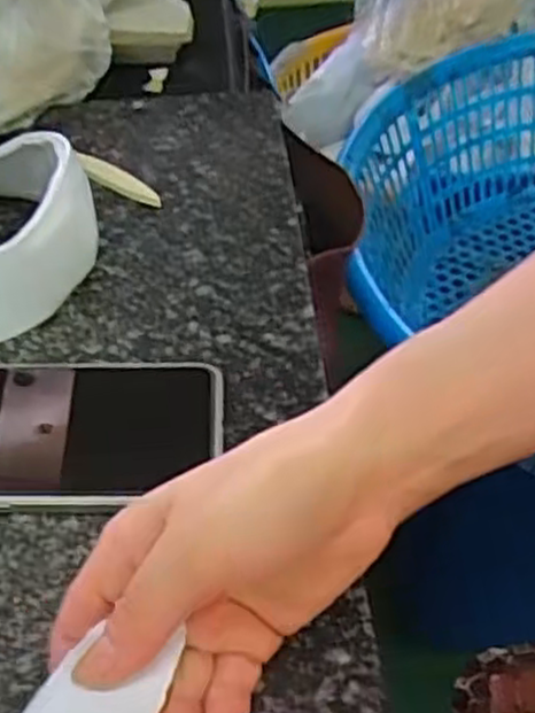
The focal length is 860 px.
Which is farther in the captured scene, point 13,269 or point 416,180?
point 416,180

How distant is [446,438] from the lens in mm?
298

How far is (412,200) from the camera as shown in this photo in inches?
33.44

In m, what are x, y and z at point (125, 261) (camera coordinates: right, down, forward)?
(-0.074, -0.048, 0.450)

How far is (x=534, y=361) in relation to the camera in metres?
0.315

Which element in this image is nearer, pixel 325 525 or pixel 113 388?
pixel 325 525

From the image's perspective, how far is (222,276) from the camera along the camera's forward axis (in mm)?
445

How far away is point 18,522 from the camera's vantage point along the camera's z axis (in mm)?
342

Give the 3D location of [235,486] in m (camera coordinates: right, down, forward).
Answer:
(-0.010, 0.040, 0.263)

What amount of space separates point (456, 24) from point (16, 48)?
0.900 meters

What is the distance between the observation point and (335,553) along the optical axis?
28.2 cm

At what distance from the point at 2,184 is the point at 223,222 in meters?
0.126

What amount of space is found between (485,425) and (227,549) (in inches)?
4.13

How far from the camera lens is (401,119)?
2.668 ft

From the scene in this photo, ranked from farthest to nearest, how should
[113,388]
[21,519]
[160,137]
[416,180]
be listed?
1. [416,180]
2. [160,137]
3. [113,388]
4. [21,519]

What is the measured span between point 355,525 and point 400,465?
0.025 metres

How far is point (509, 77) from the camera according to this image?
861 mm

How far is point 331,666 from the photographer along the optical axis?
1.008 feet

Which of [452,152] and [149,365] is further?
[452,152]

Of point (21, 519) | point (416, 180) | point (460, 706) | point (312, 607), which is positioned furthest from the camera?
point (416, 180)

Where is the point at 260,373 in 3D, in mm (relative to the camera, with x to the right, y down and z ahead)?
(-4, 9, 401)

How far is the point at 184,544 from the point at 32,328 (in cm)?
19.3

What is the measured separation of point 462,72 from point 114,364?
561 millimetres
